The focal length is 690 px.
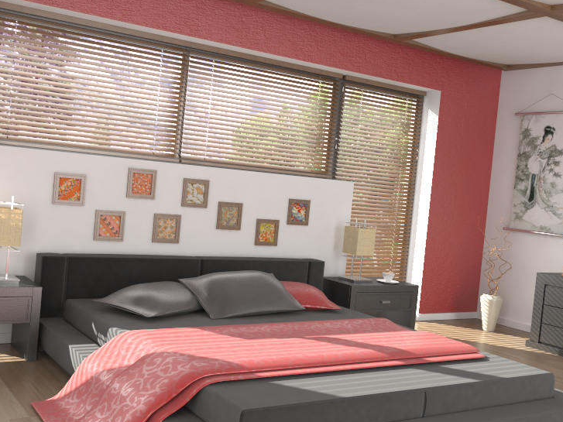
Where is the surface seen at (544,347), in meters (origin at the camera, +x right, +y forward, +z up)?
(2.08, 5.50, -1.08)

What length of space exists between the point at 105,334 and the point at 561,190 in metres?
4.29

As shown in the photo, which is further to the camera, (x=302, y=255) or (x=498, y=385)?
(x=302, y=255)

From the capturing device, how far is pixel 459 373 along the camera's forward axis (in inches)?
129

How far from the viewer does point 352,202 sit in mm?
6023

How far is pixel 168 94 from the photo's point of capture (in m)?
5.01

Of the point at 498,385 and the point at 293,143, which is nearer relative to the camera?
the point at 498,385

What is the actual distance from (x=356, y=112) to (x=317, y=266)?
155 cm

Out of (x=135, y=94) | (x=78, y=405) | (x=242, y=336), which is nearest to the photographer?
(x=78, y=405)

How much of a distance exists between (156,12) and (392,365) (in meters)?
2.86

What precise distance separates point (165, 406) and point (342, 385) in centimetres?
74

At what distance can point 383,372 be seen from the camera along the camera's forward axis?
3166 mm

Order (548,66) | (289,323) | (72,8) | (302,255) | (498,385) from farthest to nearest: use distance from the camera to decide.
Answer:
(548,66)
(302,255)
(72,8)
(289,323)
(498,385)

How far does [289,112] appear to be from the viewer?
5.54 m

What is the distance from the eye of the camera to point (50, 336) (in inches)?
149

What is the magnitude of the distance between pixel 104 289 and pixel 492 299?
11.3 feet

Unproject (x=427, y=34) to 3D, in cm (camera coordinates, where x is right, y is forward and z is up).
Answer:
(111, 524, 134)

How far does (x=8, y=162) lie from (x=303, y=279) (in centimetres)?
226

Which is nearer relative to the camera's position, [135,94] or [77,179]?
[77,179]

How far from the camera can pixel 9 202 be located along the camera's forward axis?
4001 millimetres

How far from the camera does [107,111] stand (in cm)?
471

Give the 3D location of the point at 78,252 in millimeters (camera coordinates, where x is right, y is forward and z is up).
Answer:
(-1305, 4388, -264)

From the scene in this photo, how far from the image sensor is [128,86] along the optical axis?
187 inches
